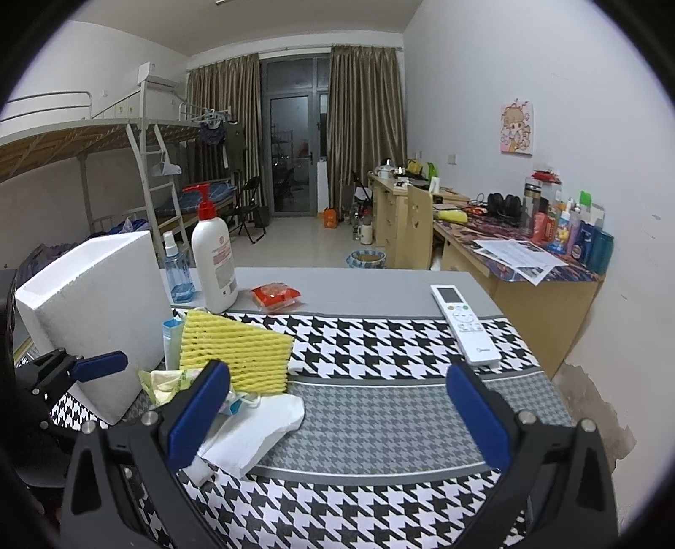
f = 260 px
Input: which one is more distant the red snack packet seen at (275, 296) or the remote seen at (476, 346)
Output: the red snack packet
Input: Give me the width of the red snack packet seen at (275, 296), please. In cm, please.
Output: 6.5 cm
Input: Tell me the distance from the viewpoint to the white cloth seen at (237, 441). In cm, please.
Output: 19.4 cm
Input: Please tell me the depth of the white foam box seen at (120, 317) as seen from the camera. In cm, please.
Output: 20.5 cm
